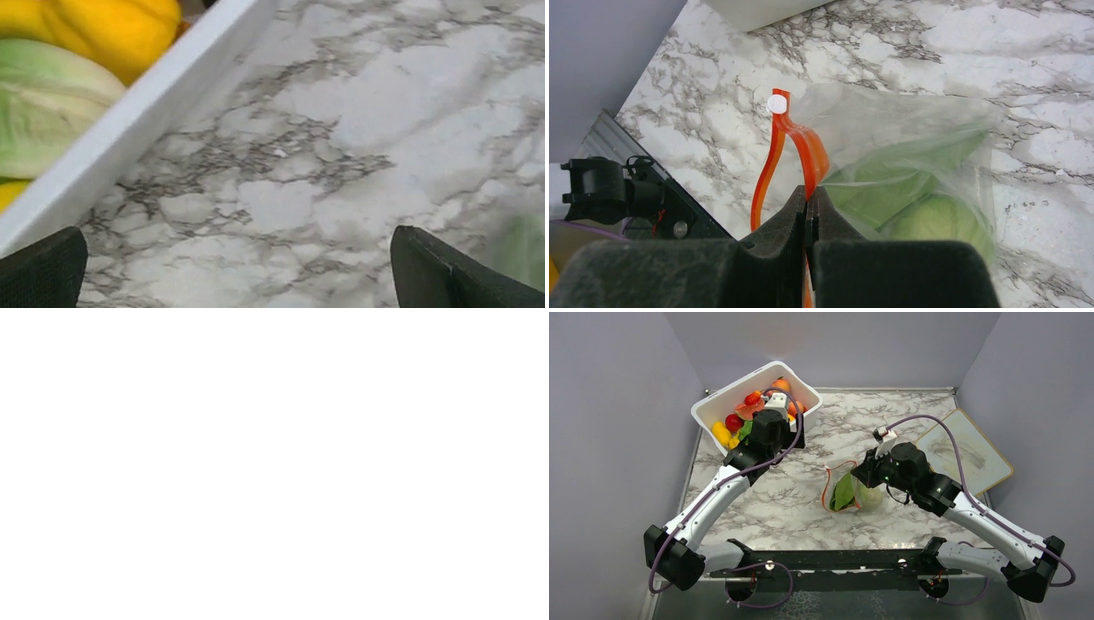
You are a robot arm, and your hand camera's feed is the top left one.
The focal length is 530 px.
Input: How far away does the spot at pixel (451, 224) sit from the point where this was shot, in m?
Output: Depth: 0.414 meters.
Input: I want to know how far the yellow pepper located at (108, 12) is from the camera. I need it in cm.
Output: The depth is 34.6 centimeters.
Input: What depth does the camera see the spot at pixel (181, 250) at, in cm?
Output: That's 38.4 centimeters.
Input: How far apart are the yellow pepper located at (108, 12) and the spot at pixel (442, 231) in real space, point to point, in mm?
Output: Somewhere around 292 millimeters.
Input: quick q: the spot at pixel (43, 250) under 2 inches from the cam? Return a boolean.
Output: False
